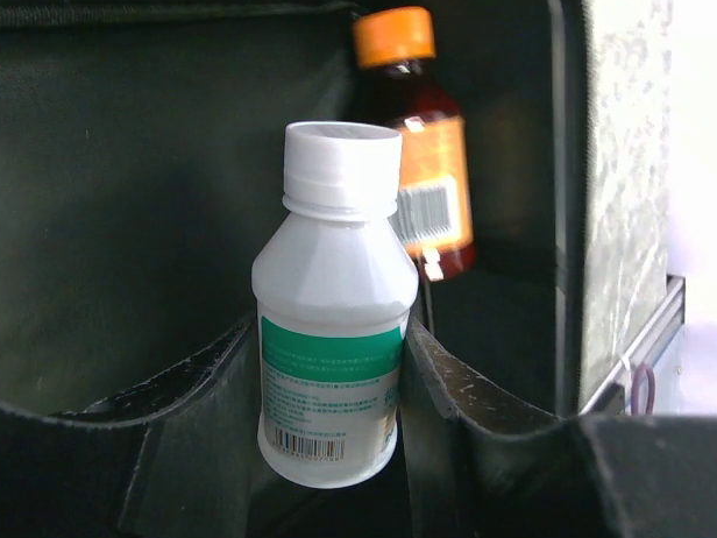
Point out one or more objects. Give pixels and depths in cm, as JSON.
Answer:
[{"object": "amber bottle", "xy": [434, 150], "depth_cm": 16.7}, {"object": "white bottle", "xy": [332, 302], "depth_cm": 10.5}]

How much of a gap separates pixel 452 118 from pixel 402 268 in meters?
0.082

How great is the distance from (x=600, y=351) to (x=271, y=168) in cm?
39.2

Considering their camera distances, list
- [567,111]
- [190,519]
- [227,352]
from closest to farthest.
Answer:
[190,519]
[227,352]
[567,111]

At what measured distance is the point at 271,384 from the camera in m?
0.121

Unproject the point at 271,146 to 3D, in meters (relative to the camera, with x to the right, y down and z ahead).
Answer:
(-0.033, -0.046, 0.172)

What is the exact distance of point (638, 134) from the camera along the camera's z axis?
403mm

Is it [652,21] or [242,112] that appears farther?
[652,21]

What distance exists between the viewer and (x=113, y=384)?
0.492ft

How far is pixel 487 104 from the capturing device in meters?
0.172

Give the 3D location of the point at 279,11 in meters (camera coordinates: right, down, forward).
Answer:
(-0.027, -0.089, 0.156)

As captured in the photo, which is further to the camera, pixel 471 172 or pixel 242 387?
pixel 471 172

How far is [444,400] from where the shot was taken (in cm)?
8.1

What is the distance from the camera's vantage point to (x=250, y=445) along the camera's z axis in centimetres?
11.7

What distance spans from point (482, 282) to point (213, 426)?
15.0cm

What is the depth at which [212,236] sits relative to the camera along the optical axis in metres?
0.163

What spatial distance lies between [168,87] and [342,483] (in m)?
0.132

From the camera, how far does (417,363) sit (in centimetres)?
10.3
